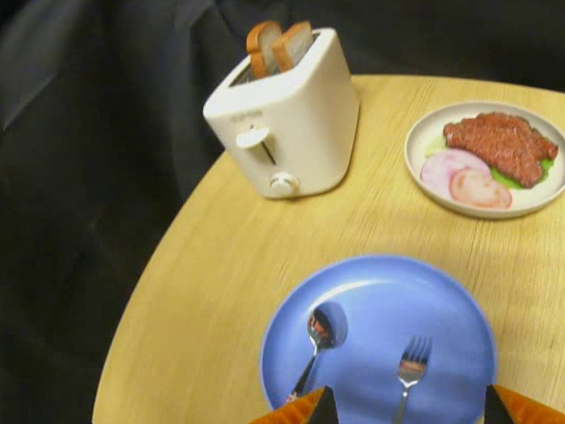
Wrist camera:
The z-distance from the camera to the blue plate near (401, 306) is 0.27 m.
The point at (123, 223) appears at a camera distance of 0.85 m.
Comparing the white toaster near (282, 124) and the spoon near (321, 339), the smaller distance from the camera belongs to the spoon.
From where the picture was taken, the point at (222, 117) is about 0.34 m away.
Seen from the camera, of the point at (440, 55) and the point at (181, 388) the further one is the point at (440, 55).
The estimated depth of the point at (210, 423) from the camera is 0.28 m.
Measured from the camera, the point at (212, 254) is 0.43 m away.
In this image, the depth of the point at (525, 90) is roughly 0.42 m.
